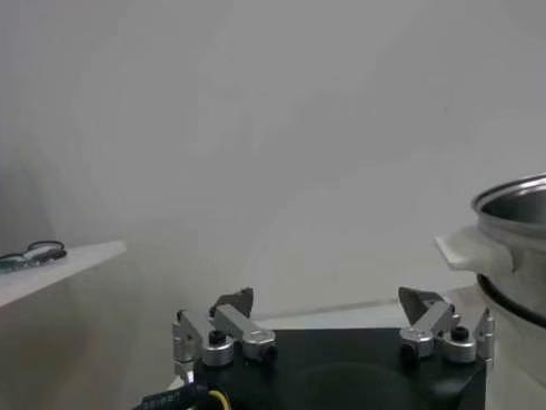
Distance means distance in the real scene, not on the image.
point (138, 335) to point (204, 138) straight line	0.434 metres.
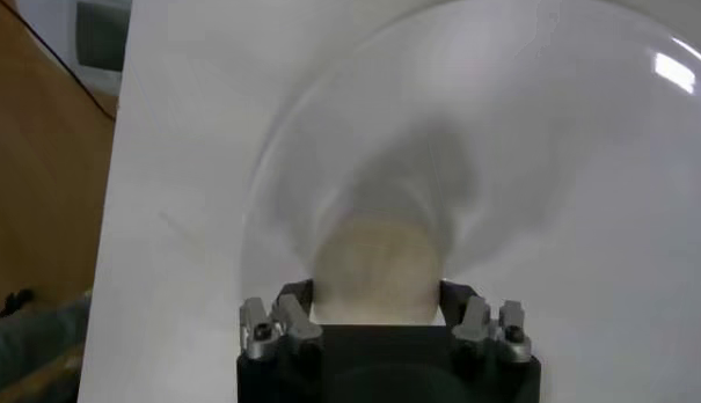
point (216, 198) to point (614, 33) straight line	0.256 metres.
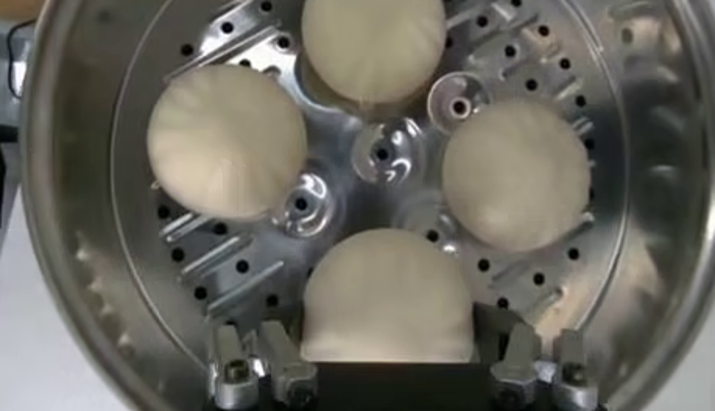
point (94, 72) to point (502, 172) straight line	0.195 metres.
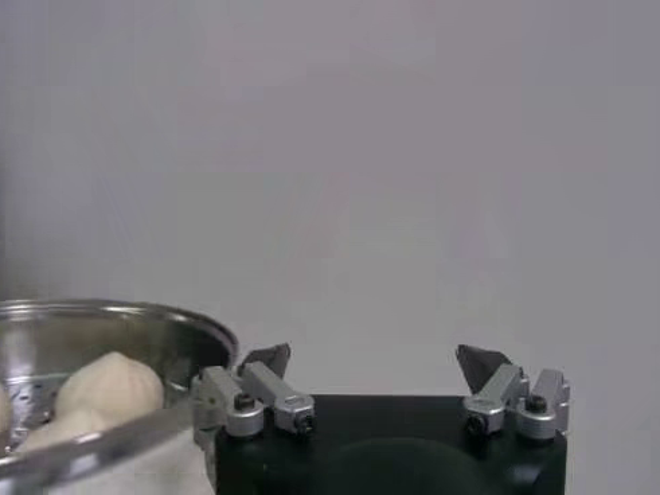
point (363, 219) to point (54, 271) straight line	0.768 metres.
